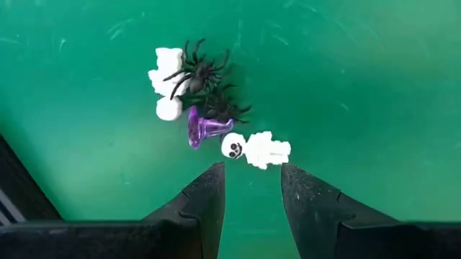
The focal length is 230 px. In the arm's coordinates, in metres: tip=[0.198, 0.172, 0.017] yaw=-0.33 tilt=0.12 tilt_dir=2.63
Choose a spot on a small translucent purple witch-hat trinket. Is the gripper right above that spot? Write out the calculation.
Small translucent purple witch-hat trinket: pixel (205, 128)
Spot straight below the gripper: (254, 158)
Gap right in the image ≈ -0.026 m
Gap up in the image ≈ 0.015 m
Image right, in the arm's axes = (cos(yaw), sin(yaw)) = (cos(-0.33), sin(-0.33)) = (0.946, -0.324)
Image up, in the arm's axes = (-sin(yaw), cos(yaw)) = (0.324, 0.946)
Move = gap right · image right + gap up · image up = -0.026 · (0.946, -0.324) + 0.015 · (0.324, 0.946) = (-0.020, 0.023) m
Goal = tip + move = (0.198, 0.172) + (-0.020, 0.023) = (0.178, 0.195) m
Distance to move = √((-0.020)² + 0.023²) = 0.030 m
Lined up (within 0.02 m)? 0.030 ≥ 0.02, so no
